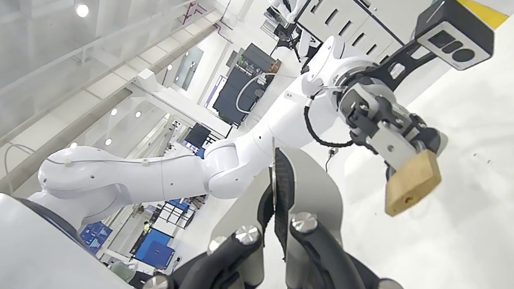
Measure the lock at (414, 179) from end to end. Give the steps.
Real span ≈ 4.7 cm
Endpoints: (385, 204), (437, 161)
Span in pixels = √((437 − 385)² + (204 − 161)²) = 67 px
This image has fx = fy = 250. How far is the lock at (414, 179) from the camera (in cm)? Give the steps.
Distance = focal length × real span / span in pixels = 250 × 4.7 / 67 = 17.5 cm
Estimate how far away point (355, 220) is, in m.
0.460
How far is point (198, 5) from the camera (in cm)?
572.8
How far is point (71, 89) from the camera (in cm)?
392.8
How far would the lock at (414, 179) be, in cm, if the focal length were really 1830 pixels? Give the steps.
Distance = focal length × real span / span in pixels = 1830 × 4.7 / 67 = 128.4 cm
